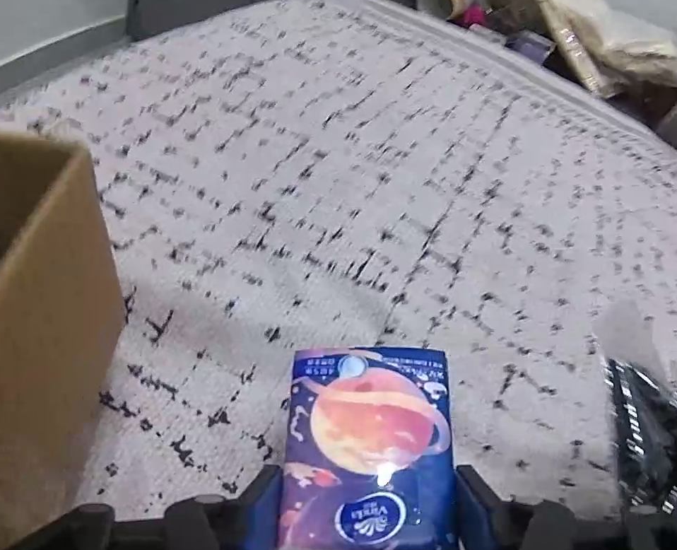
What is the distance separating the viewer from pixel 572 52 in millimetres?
662

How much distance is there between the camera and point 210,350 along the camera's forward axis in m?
0.21

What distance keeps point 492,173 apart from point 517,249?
8.2 centimetres

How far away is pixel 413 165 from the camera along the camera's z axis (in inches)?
13.11

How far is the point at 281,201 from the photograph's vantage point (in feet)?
0.90

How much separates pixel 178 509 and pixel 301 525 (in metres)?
0.05

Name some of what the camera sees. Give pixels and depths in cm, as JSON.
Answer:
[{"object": "patterned bed cover", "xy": [378, 163], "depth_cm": 32.4}, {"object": "open cardboard box", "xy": [25, 319], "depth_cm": 10.8}, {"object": "blue tissue pack", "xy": [371, 432], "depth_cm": 14.6}]

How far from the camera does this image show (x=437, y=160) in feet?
1.14

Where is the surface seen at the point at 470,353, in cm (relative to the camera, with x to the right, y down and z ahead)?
(5.9, 3.4, 23.0)

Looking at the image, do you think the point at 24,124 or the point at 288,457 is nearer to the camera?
the point at 288,457

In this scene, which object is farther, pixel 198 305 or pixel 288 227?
pixel 288 227

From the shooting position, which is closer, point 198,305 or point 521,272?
point 198,305

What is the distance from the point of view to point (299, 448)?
145 mm

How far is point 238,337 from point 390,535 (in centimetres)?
11.2

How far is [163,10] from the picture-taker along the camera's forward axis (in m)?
1.35

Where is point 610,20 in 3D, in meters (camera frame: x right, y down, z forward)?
(0.416, -0.421, 0.687)

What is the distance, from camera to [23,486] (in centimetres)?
11.0

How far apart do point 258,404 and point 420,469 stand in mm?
81
